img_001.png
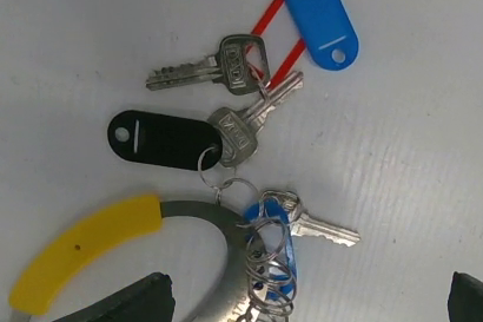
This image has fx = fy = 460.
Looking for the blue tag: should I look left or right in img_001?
Right

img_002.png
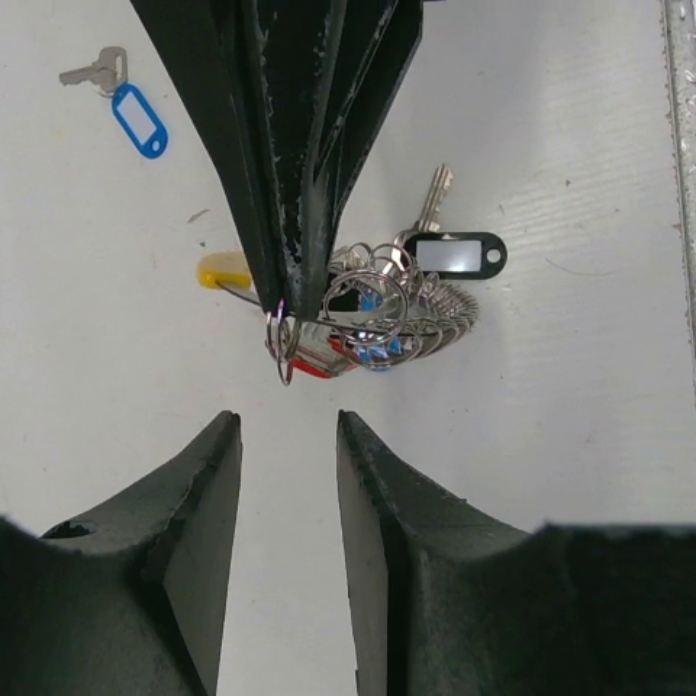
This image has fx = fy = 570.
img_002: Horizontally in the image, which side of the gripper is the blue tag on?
Left

